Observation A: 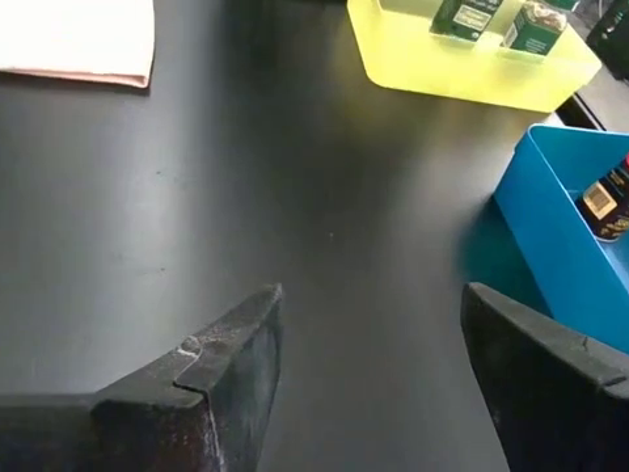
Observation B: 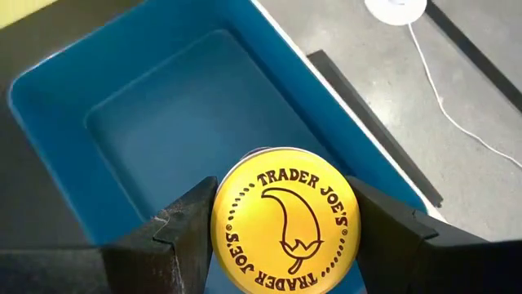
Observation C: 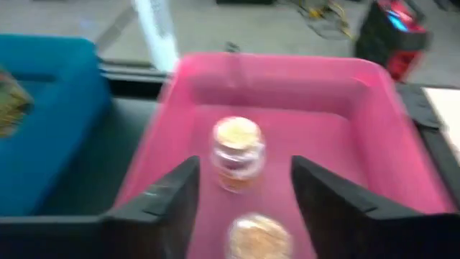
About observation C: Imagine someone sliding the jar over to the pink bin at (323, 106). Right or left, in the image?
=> Right
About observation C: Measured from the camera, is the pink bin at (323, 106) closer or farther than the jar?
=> Farther
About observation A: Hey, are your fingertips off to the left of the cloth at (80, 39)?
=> No
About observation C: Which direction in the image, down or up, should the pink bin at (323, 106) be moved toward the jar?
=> Down
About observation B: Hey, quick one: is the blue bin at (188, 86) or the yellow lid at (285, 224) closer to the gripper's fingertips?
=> The yellow lid
